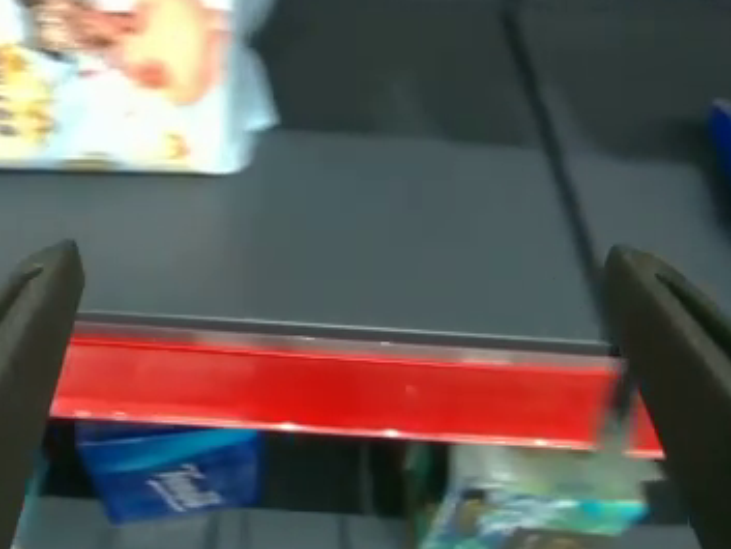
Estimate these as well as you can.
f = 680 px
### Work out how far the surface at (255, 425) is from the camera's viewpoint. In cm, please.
28.9

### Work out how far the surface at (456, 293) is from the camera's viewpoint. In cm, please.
30.7

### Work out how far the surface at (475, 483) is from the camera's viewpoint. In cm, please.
47.0

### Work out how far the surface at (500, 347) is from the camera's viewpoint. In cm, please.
29.1

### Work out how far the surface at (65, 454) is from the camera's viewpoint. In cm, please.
64.6

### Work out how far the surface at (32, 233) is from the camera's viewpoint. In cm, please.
29.8

